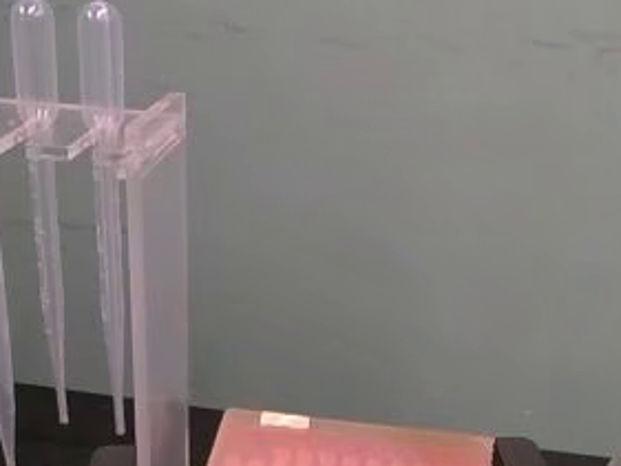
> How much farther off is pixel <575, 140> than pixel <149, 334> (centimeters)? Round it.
about 38 cm
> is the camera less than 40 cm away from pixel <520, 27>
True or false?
false
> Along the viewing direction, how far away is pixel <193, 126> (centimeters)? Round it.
about 70 cm
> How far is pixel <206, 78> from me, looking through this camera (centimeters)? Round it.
about 68 cm
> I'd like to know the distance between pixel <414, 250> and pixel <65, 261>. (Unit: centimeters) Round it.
about 30 cm
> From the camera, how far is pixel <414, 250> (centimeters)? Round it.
about 72 cm
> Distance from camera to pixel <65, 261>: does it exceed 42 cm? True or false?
true
